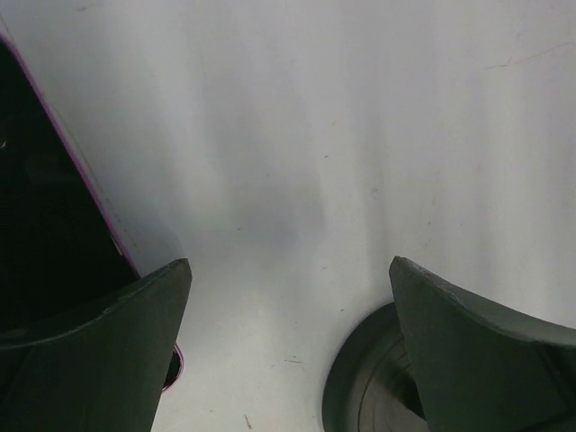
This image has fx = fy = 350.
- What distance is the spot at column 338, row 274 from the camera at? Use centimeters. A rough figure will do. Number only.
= 21
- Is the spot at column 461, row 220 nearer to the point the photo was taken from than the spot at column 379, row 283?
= no
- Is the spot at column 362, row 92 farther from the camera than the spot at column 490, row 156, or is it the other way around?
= spot at column 490, row 156
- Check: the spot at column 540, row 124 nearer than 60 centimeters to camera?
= yes
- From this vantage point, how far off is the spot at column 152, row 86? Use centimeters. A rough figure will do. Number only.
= 14
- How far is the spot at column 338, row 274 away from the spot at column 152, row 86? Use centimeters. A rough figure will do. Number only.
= 14
